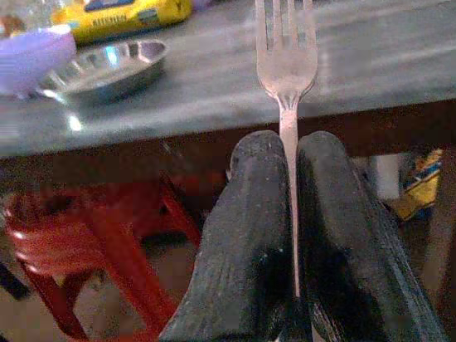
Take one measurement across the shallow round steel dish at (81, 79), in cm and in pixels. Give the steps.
Actual span ≈ 14.0 cm
Edges: (38, 92), (162, 58)
Apparent span = √((162 − 38)² + (92 − 58)²) = 129 px
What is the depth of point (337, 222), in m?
0.06
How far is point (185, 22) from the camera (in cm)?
65.1
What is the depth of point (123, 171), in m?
0.36
